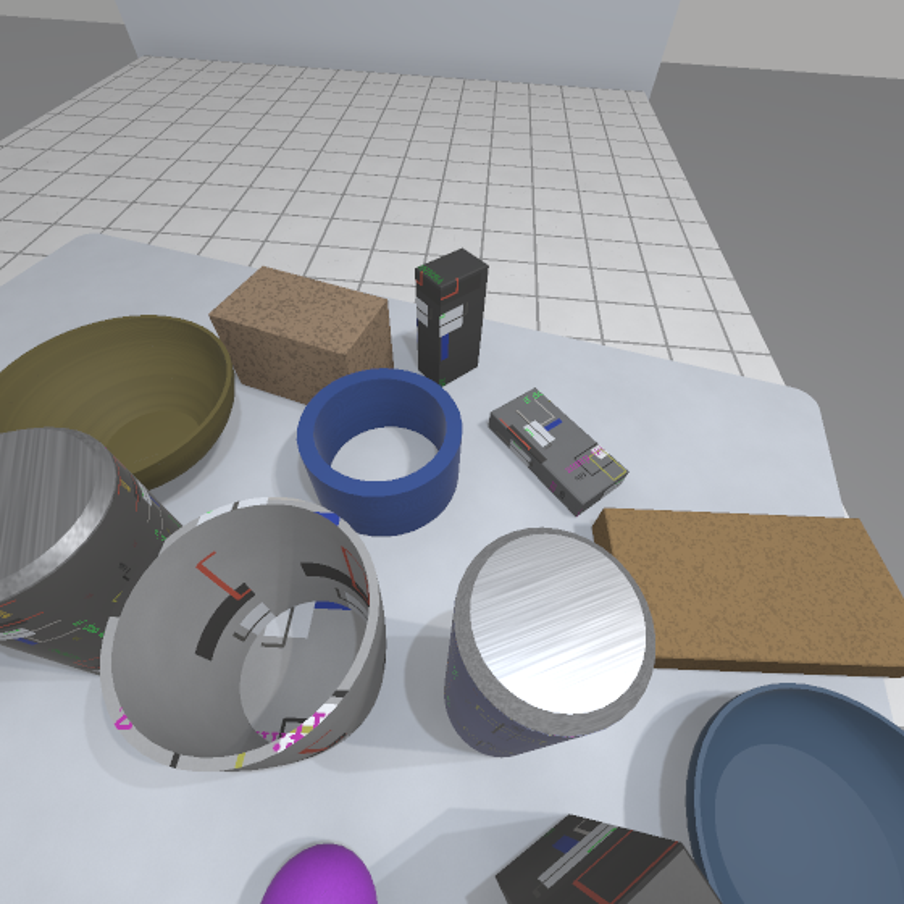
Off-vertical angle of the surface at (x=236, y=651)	7 degrees
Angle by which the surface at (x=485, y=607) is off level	0 degrees
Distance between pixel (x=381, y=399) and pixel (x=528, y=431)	100 mm
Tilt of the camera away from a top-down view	36 degrees
